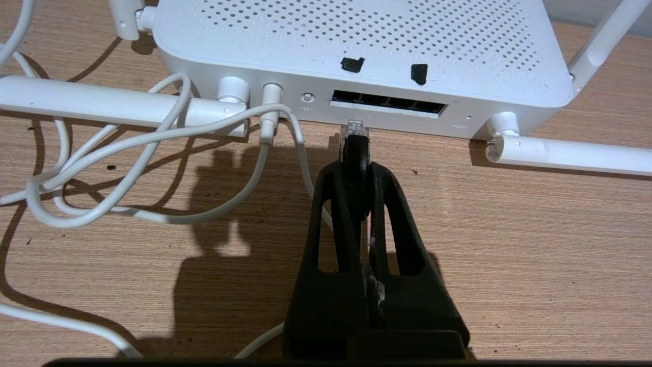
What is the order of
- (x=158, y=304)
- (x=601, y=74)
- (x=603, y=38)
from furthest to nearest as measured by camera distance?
1. (x=601, y=74)
2. (x=603, y=38)
3. (x=158, y=304)

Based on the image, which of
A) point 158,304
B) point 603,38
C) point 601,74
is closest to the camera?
point 158,304

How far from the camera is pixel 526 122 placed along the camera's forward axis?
0.548ft

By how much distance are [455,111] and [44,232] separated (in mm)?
184

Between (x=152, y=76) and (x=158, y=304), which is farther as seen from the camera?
(x=152, y=76)

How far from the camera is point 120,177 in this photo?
143 millimetres

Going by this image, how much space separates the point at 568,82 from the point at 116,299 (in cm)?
22.5

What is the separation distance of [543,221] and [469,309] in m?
0.065

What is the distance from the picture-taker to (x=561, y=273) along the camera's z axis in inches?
6.30

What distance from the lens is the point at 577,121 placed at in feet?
0.670

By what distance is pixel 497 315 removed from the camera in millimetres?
147

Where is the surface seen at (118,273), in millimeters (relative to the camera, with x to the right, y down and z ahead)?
(-80, 34, 128)

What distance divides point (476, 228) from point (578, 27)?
18.7cm

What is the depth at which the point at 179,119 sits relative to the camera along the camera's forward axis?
0.424 feet

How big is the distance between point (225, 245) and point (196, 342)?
0.038m

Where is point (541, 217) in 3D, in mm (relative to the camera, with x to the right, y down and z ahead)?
(112, 16, 170)

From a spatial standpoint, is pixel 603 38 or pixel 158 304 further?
pixel 603 38

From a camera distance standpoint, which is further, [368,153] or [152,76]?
[152,76]

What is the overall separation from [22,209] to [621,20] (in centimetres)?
27.7

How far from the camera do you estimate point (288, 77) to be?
0.140 meters

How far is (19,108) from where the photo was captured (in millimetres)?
126

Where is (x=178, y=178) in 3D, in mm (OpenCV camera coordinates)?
(-66, -4, 148)

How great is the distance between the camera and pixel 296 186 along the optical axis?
0.154 metres
